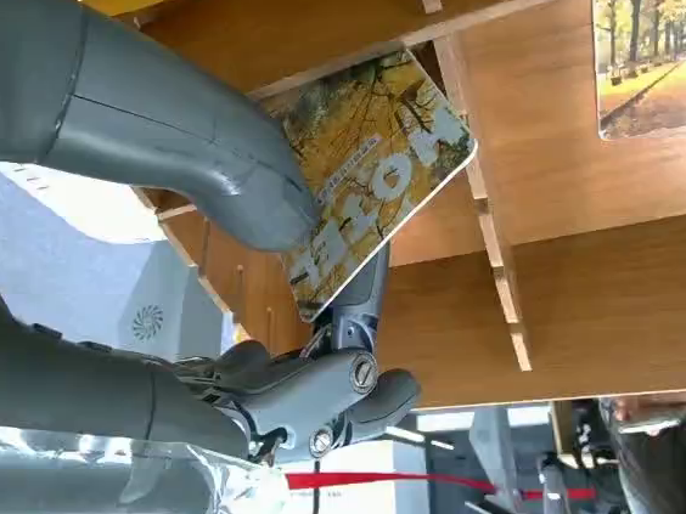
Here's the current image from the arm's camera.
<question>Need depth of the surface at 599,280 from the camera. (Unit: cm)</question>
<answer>approx. 24.5 centimetres</answer>
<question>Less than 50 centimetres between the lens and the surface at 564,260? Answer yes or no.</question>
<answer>yes</answer>
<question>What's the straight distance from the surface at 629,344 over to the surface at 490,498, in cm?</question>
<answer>approx. 357.3 centimetres</answer>
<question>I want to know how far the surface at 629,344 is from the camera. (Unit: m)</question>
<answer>approx. 0.227 metres</answer>
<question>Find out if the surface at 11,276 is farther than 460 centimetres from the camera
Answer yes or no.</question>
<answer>no</answer>
